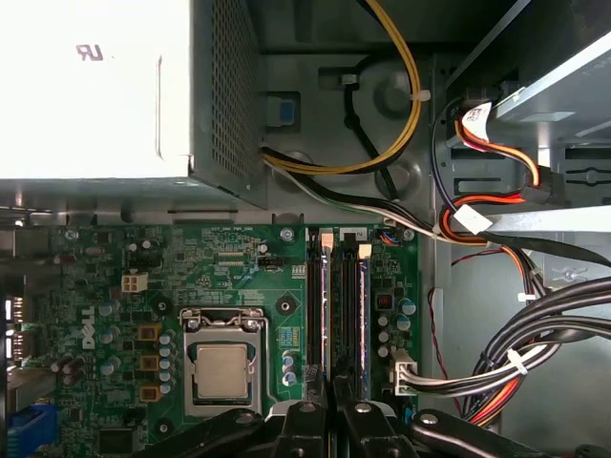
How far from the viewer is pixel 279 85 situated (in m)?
0.24

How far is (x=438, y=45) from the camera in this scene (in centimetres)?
22.0

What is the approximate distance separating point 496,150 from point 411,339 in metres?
0.12

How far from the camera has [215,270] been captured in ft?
0.75

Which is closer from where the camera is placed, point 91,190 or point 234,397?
point 91,190

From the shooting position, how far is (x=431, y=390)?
190 millimetres

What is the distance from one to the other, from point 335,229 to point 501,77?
11.3 cm

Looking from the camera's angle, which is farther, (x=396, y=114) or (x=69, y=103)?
(x=396, y=114)

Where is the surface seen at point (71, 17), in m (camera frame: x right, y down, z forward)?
(-0.054, -0.050, 0.087)

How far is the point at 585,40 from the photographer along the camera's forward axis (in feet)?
0.37

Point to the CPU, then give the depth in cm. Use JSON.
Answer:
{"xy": [221, 370], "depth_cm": 22.3}

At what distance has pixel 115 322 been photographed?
230 millimetres

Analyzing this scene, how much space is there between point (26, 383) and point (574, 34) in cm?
29.8

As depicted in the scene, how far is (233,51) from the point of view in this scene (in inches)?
5.32

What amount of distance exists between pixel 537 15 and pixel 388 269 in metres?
0.14

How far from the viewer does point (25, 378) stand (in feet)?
0.70

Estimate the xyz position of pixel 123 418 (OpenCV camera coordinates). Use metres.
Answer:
(-0.110, 0.113, 0.229)

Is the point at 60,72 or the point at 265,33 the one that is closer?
the point at 60,72
